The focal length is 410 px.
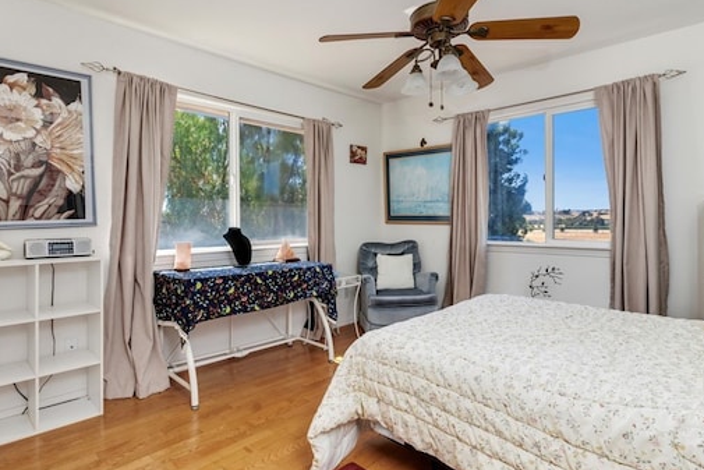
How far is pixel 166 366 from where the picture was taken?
9.64 ft

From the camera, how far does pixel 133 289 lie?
109 inches

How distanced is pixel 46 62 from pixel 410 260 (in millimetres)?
3318

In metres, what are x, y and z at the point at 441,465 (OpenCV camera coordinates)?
(0.41, 1.06, 1.92)

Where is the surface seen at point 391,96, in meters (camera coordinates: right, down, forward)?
(0.43, -1.54, 4.52)

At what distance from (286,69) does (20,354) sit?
2.89 m

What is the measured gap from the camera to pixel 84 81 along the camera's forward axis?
8.57 feet

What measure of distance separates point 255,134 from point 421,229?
6.62 feet

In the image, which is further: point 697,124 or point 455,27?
point 697,124

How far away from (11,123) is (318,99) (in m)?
2.50

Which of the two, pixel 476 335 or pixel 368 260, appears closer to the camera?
pixel 476 335

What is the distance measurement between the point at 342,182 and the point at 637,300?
9.08 ft

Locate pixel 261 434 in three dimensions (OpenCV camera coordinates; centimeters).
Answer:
(-51, 111, 230)

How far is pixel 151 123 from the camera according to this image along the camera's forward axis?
9.38ft

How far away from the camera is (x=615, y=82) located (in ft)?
10.2

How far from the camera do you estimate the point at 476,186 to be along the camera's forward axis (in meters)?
3.87

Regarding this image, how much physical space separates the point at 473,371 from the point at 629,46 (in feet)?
9.76

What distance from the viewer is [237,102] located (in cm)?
341

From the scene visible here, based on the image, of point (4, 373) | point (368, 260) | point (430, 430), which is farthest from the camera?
point (368, 260)

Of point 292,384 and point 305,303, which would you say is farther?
point 305,303

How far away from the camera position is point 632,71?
3.10 meters

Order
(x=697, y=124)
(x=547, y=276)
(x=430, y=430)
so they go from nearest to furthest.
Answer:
(x=430, y=430), (x=697, y=124), (x=547, y=276)

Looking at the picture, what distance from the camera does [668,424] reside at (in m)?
1.19
